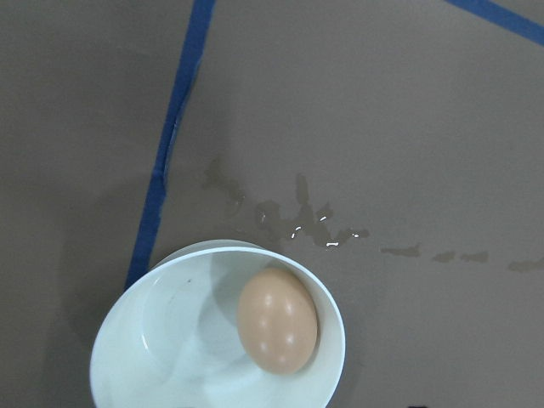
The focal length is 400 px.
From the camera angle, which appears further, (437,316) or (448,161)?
(437,316)

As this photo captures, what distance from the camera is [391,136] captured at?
0.766 ft

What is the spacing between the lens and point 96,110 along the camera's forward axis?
198 mm

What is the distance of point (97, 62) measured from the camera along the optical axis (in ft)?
0.63

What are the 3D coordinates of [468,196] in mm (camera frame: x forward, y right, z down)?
(254, 126, -6)

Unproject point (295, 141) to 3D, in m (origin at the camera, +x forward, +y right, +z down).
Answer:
(0.222, 0.013, -0.036)

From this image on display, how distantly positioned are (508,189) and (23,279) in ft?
0.97

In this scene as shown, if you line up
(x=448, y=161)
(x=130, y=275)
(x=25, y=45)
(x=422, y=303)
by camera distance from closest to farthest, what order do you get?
1. (x=25, y=45)
2. (x=130, y=275)
3. (x=448, y=161)
4. (x=422, y=303)

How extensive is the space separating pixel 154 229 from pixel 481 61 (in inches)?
8.43

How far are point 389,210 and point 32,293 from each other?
0.21 m

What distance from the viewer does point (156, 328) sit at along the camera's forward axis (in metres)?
0.23

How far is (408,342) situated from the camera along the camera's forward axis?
0.27 meters

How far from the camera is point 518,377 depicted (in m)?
0.30

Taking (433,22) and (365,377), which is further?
(365,377)

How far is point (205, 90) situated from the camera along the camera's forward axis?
20.6 cm

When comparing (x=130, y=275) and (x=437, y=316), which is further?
(x=437, y=316)

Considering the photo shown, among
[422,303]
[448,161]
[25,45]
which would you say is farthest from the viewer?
[422,303]

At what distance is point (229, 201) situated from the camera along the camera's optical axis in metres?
0.22

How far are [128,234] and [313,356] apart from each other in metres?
0.12

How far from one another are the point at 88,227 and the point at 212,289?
2.96 inches

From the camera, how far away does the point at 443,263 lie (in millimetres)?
262

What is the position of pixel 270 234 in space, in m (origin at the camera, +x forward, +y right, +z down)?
(0.232, -0.001, 0.016)

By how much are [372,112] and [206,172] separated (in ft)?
0.33
